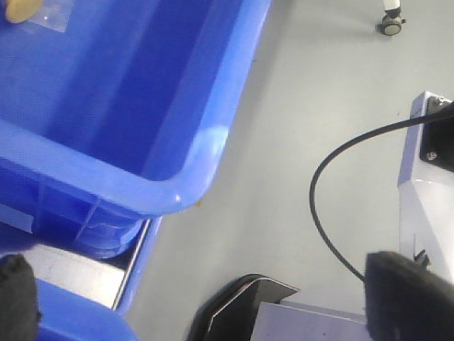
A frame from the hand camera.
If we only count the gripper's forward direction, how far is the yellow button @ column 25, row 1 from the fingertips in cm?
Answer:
28 cm
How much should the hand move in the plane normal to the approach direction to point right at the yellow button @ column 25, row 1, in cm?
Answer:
Left: 13 cm; up: 8 cm
